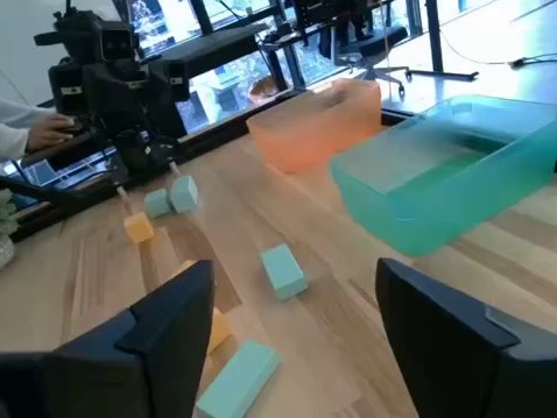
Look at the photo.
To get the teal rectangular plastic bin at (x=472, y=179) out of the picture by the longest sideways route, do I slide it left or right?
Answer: Left
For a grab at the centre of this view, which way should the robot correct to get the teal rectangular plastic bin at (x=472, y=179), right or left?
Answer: Right
